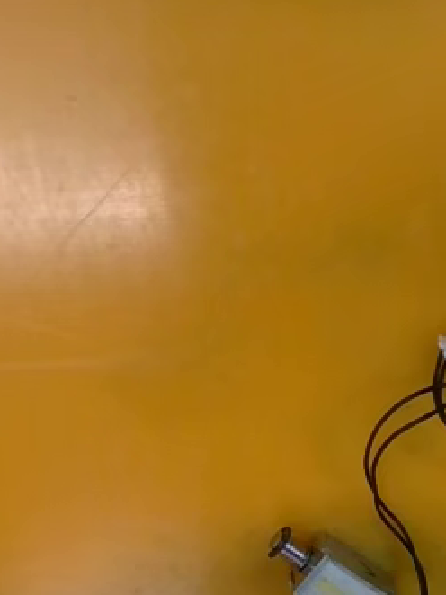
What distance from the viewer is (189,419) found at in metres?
0.14

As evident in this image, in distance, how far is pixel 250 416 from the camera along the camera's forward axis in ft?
0.45

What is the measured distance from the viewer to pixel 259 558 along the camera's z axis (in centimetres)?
14.2

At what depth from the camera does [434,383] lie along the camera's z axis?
13.4 cm

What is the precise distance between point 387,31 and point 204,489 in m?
0.09

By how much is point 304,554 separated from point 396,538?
0.77 inches

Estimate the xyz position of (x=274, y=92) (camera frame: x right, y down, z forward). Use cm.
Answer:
(0.9, -3.6, 12.9)

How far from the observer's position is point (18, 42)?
131 mm

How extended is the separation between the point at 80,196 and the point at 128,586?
80 millimetres

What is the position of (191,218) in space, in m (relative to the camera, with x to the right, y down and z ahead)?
(-0.006, -0.014, 0.133)

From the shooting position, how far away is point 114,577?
14.5cm

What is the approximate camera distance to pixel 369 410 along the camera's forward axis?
136 mm

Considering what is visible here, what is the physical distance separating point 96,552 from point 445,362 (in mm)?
81

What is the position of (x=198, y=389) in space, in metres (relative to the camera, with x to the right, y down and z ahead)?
(-0.005, 0.018, 0.138)

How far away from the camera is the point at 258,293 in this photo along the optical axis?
0.13 metres

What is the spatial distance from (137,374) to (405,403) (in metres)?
0.05

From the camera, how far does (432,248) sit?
0.13 m

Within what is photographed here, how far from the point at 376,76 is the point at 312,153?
0.056 ft
